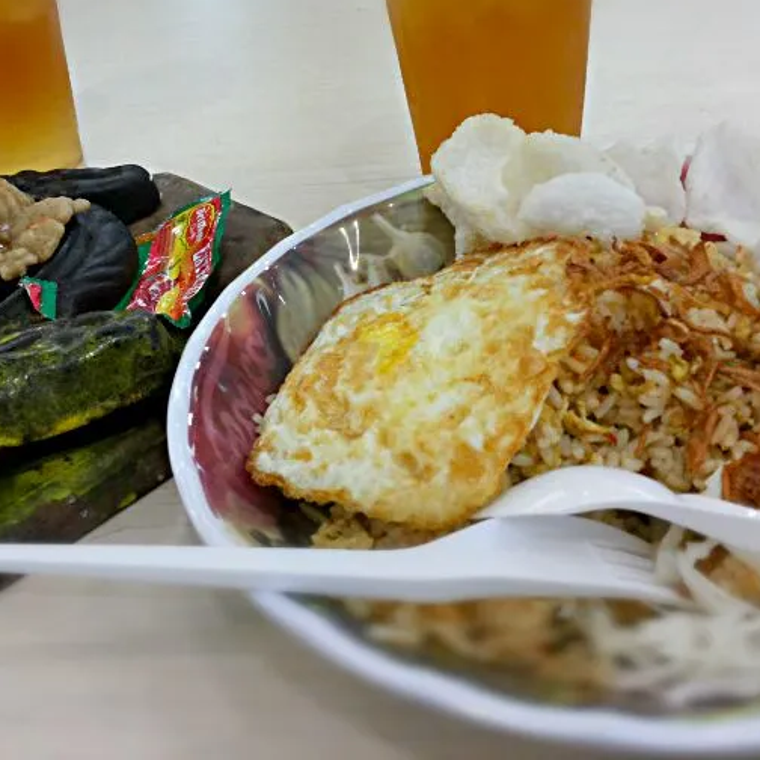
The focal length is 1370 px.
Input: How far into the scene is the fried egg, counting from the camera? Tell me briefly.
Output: Roughly 34.5 cm.
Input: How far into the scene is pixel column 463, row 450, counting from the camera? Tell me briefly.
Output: Roughly 33.1 cm.
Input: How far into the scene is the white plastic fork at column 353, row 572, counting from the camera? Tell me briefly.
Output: Roughly 29.4 cm.
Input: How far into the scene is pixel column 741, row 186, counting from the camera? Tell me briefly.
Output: Roughly 40.2 cm.
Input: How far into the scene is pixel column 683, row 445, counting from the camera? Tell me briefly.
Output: Roughly 35.2 cm.
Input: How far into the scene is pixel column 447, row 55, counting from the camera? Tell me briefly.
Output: Roughly 45.8 cm.
